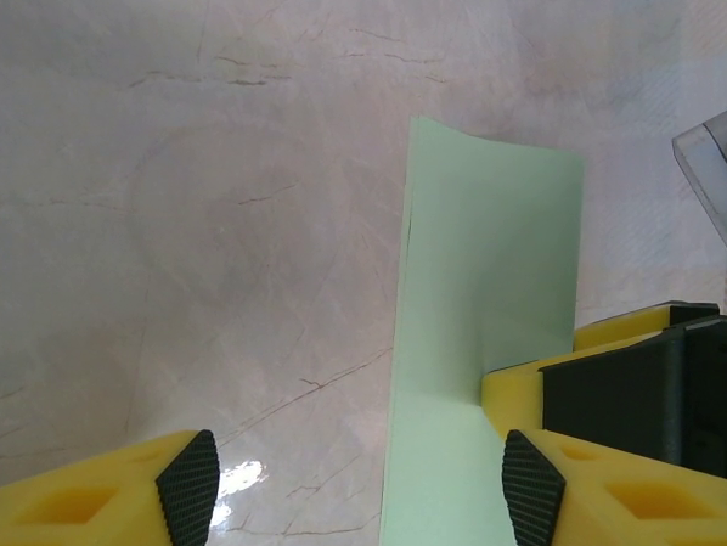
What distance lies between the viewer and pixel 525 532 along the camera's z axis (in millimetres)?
84

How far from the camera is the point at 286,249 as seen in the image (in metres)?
0.12

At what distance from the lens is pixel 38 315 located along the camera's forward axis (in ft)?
0.28

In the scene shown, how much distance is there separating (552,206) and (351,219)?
12.7 centimetres

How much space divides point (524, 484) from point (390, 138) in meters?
0.10

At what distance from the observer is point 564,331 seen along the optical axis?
0.24 m

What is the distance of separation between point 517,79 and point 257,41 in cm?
12.4

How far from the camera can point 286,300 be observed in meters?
0.12

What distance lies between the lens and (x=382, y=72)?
0.462 feet

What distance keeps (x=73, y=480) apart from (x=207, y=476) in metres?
0.02

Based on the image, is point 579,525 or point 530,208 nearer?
point 579,525

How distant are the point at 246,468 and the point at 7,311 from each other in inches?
2.51

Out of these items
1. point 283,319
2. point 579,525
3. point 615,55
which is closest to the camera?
point 579,525

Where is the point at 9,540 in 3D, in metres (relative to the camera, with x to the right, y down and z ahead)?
(-0.043, 0.033, 0.057)

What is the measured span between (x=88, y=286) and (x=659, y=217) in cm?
36.9

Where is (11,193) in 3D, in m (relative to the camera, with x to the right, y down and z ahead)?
(-0.061, -0.014, 0.080)

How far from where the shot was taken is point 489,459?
0.20m

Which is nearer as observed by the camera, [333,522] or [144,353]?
[144,353]

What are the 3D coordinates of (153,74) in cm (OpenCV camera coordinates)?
(-4.3, -4.0, 9.6)

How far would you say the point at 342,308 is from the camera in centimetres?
13.5

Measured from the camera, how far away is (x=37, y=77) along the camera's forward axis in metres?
0.08

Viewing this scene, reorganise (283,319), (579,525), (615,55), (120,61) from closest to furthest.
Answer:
1. (579,525)
2. (120,61)
3. (283,319)
4. (615,55)
